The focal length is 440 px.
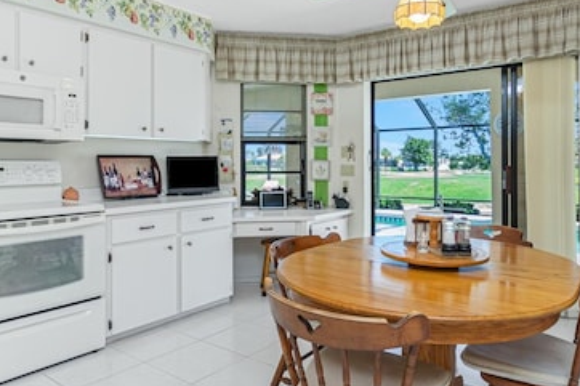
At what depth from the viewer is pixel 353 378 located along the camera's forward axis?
153 cm

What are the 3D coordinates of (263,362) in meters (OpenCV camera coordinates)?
(-0.16, 1.03, 2.80)

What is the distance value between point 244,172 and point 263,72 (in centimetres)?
101

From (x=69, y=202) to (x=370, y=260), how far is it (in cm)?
212

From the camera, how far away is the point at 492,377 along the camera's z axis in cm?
165

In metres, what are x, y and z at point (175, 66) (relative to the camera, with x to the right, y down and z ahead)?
(-0.95, -1.07, 3.69)

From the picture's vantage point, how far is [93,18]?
10.2 feet

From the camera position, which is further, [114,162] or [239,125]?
[239,125]

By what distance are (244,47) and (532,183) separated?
2.85 metres

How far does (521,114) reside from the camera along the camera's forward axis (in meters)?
3.65

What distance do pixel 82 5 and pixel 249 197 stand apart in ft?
7.44

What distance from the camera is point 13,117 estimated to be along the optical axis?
271 cm

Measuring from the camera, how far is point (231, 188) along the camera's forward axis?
439 cm

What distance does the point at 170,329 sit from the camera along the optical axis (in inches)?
132

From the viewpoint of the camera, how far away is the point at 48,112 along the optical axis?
286 centimetres

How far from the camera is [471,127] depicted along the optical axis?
4.02 meters

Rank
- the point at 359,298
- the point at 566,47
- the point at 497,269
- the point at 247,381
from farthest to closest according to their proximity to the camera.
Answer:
1. the point at 566,47
2. the point at 247,381
3. the point at 497,269
4. the point at 359,298

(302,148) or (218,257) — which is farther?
(302,148)

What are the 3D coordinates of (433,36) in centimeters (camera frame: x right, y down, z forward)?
(129, -142, 385)

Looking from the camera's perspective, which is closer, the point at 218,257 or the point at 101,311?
the point at 101,311

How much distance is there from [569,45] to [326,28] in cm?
207

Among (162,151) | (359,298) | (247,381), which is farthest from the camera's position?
(162,151)

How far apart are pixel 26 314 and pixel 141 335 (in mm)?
830
